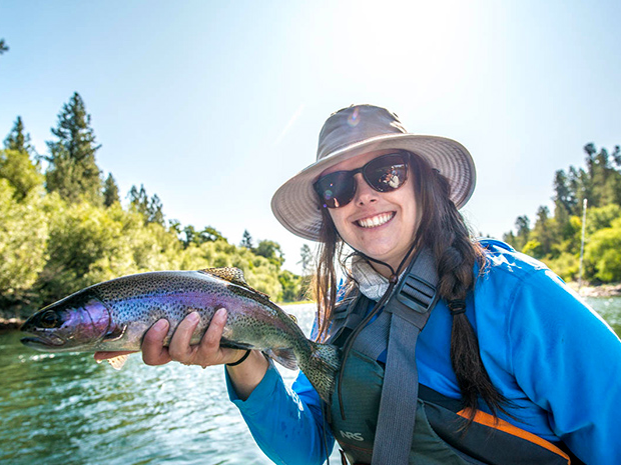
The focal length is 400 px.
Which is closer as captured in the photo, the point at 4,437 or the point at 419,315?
the point at 419,315

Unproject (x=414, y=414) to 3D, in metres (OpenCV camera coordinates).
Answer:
(0.50, 0.88, 1.90)

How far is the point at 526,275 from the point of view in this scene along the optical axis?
1855mm

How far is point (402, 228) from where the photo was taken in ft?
8.23

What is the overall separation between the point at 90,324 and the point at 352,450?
1592 mm

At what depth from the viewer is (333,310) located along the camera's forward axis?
2856 mm

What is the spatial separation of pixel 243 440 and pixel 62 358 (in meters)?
13.6

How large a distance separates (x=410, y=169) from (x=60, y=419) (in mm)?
9531

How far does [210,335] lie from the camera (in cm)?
221

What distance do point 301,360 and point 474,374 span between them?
0.99 meters

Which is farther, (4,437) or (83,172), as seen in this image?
(83,172)

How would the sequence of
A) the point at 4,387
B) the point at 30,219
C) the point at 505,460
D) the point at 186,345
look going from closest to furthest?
the point at 505,460 < the point at 186,345 < the point at 4,387 < the point at 30,219

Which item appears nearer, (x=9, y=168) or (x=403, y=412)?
(x=403, y=412)

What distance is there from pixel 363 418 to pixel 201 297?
1.10 metres

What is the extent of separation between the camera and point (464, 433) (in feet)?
6.24

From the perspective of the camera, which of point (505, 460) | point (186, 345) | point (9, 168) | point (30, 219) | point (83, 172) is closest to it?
point (505, 460)

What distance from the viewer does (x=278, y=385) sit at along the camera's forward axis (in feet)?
8.07

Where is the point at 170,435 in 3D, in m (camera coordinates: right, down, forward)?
(-2.64, 3.85, 7.54)

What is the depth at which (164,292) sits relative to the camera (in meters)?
2.20

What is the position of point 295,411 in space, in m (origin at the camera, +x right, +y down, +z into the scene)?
(-0.09, 1.14, 2.52)

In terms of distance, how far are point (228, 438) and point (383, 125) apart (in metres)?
6.95

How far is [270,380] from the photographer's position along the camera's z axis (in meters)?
2.43

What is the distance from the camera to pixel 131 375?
43.9ft
